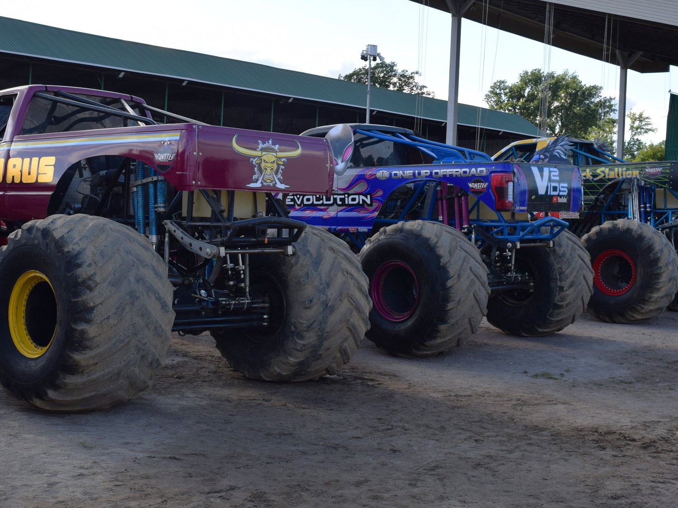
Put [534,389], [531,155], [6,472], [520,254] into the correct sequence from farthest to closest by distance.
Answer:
1. [531,155]
2. [520,254]
3. [534,389]
4. [6,472]

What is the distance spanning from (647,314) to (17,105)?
321 inches

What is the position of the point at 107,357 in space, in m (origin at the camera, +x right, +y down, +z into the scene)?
(-1.33, 0.60, 4.56)

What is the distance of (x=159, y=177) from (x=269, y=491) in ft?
8.78

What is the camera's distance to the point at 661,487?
12.8 feet

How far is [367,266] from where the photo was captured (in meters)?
8.24

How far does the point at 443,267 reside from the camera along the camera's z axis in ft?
24.4

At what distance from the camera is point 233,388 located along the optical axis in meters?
5.87

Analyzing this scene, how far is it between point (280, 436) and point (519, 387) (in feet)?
8.33

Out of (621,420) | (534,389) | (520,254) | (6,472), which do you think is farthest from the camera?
(520,254)

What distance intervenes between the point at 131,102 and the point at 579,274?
515cm

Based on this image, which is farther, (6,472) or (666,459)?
(666,459)

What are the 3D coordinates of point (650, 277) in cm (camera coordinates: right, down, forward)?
(405, 31, 1059)

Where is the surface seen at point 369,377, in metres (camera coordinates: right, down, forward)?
(0.25, 1.02, 6.60)

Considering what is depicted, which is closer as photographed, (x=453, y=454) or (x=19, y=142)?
(x=453, y=454)

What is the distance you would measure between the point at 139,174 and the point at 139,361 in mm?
1573

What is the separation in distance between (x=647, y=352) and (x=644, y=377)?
1.53 metres

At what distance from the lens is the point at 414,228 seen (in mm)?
7816

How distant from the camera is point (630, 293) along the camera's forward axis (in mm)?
10801

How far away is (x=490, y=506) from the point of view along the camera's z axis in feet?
11.5

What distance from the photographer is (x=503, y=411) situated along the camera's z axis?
5482 mm

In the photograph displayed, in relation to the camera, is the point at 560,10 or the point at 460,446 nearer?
the point at 460,446

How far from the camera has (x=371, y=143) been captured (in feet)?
33.1
